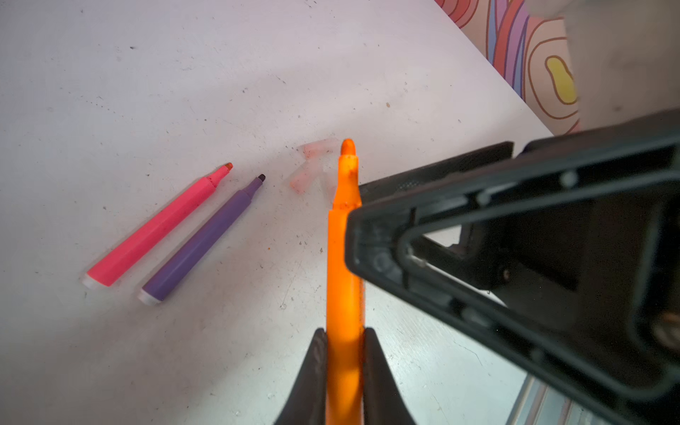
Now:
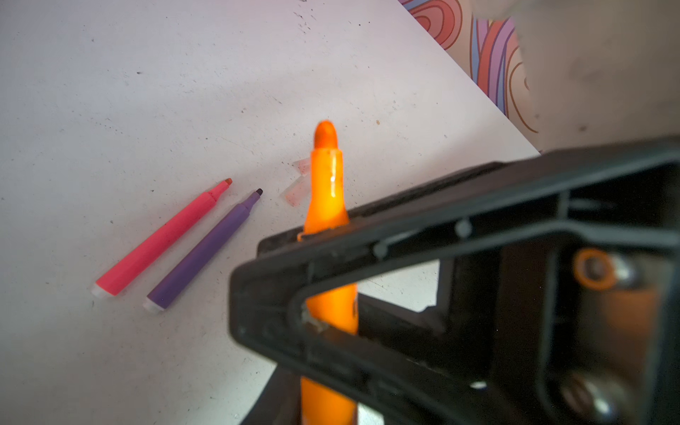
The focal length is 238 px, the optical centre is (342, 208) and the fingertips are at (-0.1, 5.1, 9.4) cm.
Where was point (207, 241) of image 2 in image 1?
[206, 229]
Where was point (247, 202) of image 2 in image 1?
[249, 188]
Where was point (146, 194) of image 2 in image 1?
[141, 178]
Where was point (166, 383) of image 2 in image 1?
[164, 379]
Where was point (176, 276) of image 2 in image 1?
[173, 266]
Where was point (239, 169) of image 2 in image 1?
[240, 153]
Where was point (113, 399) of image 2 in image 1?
[108, 395]
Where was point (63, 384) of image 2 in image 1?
[55, 379]
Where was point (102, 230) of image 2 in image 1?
[94, 216]
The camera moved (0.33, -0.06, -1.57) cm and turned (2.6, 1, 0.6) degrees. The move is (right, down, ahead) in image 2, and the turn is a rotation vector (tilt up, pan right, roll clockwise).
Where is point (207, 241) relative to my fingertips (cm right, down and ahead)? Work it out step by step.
Same point in image 1: (206, 229)
Lens distortion: small
With the camera's turn undone = (206, 229) rotated by (-2.6, -1, -0.6) degrees = (200, 242)
Parallax in x = 200 - 207 = -7 px, too small to triangulate
Estimated depth ~ 19.9 cm
Right of the camera ~ -11.3 cm
Down from the camera ~ 2.6 cm
From the fingertips = (right, down, depth) - fingertips = (-11.3, 2.6, 19.9) - (-0.1, 5.1, 9.4) = (-11.2, -2.5, 10.5) cm
Between the fingers? no
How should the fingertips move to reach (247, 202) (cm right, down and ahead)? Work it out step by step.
Same point in image 1: (249, 188)
Lens distortion: small
With the camera's turn undone = (249, 188) rotated by (-2.6, -1, -0.6) degrees = (244, 200)
Parallax in x = 244 - 247 = -3 px, too small to triangulate
Estimated depth ~ 22.6 cm
Right of the camera = (x - centre x) * depth / focal length = (247 - 342) * 22.6 / 238 = -9.0 cm
Down from the camera = (y - centre y) * depth / focal length = (202 - 208) * 22.6 / 238 = -0.6 cm
From the fingertips = (right, down, depth) - fingertips = (-9.0, -0.6, 22.6) - (-0.1, 5.1, 9.4) = (-8.9, -5.7, 13.2) cm
Between the fingers? no
